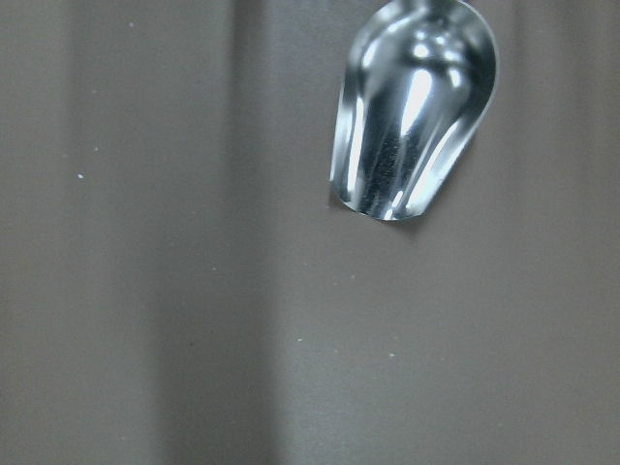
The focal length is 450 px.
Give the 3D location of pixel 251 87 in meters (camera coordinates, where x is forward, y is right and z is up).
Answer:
(0.329, -0.044, 0.105)

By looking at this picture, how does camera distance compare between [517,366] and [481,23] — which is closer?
[481,23]

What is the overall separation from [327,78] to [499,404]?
269 mm

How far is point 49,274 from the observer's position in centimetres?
33.1

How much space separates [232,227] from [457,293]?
0.172 metres

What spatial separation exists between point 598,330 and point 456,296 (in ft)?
0.347

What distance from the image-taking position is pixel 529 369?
0.326 meters

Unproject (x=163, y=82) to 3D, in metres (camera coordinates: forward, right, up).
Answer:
(0.330, -0.109, 0.109)

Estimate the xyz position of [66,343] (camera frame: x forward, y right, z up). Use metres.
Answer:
(0.331, -0.181, -0.083)

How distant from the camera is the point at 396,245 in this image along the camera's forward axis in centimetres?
32.7

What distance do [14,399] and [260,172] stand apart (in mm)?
249

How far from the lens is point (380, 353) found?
0.328m

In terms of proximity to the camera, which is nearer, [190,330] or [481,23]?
[481,23]

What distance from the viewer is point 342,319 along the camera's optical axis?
0.328 meters

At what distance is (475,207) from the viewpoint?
326mm

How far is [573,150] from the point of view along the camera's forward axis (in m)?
0.325

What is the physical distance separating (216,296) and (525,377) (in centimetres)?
23.3

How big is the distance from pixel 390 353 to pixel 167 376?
0.165 meters

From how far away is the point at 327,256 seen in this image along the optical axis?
1.077ft

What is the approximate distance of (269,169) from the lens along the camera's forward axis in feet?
1.079

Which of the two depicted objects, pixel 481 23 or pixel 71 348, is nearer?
pixel 481 23
